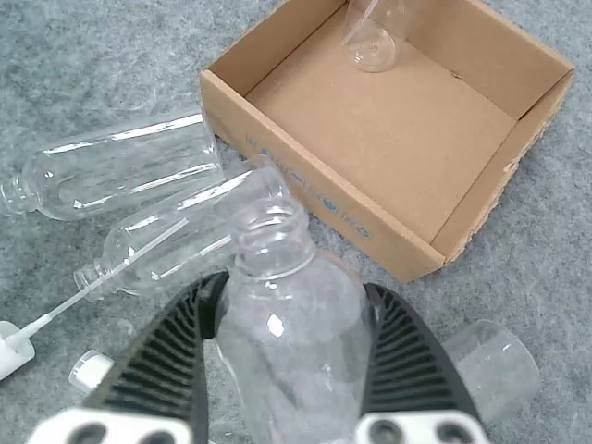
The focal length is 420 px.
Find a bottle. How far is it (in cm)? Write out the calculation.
Pixel: (264, 347)
Opposite edges: (216, 320), (369, 320)
Size in the image = 369 - 216 = 153 px
Actual size ≈ 4.4 cm
Distance = focal length × actual size / size in the image = 420 × 4.4 / 153 = 12.1 cm
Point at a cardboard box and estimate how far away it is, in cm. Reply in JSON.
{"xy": [403, 154], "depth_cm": 27.7}
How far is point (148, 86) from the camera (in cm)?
27.4
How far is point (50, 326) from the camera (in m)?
0.213
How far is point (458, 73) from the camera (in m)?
0.307
